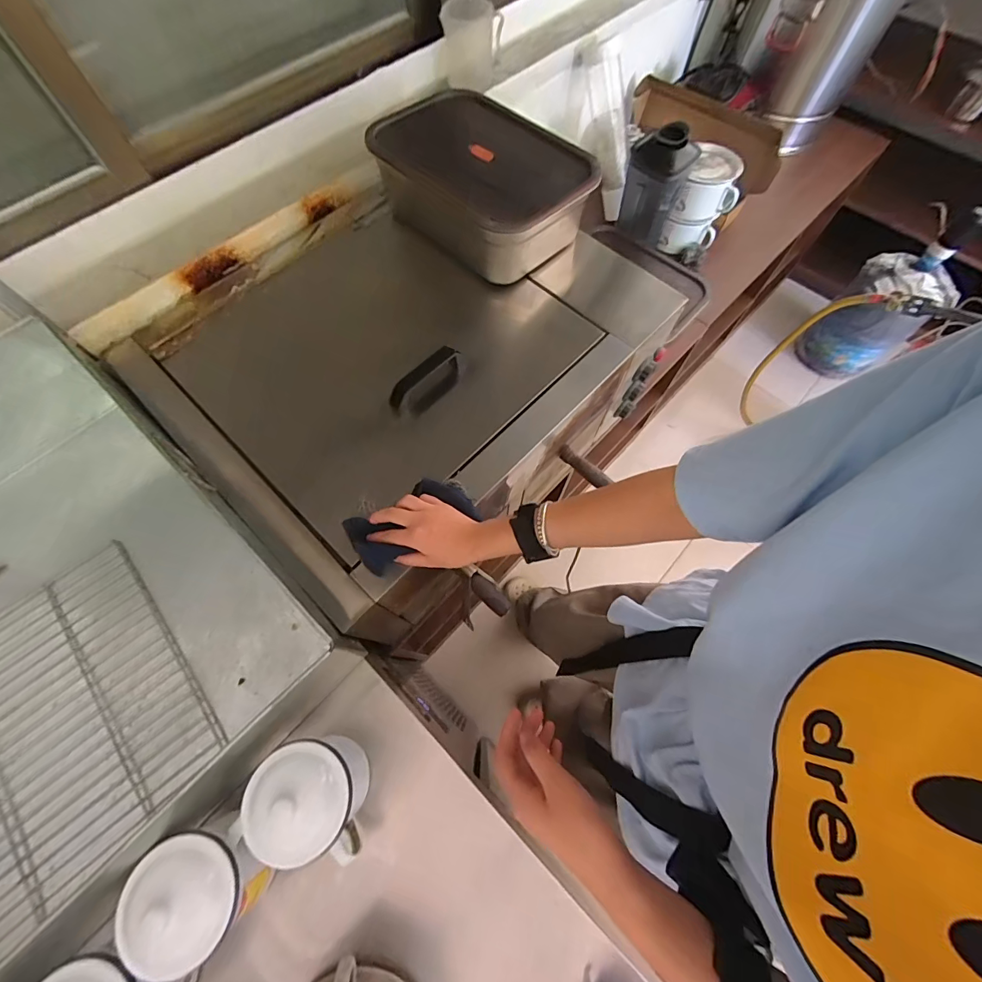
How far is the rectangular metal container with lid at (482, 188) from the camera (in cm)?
71.9
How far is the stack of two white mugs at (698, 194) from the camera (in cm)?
113.2
